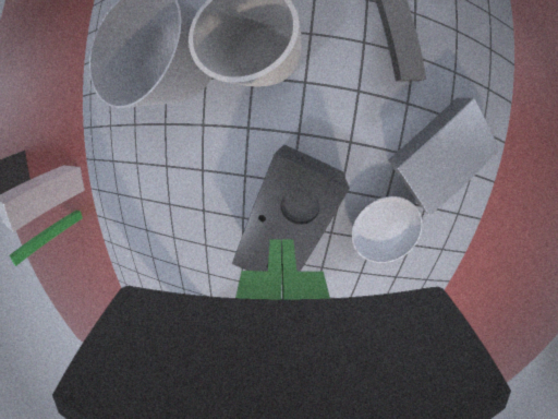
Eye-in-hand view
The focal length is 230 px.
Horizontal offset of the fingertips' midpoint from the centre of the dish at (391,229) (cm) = 10.6
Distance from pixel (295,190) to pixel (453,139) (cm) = 15.4
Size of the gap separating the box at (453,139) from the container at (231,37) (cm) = 12.1
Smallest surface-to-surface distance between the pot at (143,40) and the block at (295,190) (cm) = 10.1
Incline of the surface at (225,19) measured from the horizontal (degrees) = 87
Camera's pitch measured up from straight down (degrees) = 26
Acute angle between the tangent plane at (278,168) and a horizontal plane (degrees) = 0
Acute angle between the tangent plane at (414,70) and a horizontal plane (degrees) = 0
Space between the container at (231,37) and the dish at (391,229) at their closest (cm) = 14.1
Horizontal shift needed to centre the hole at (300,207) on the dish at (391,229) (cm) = 10.0
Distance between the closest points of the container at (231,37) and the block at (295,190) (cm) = 5.5
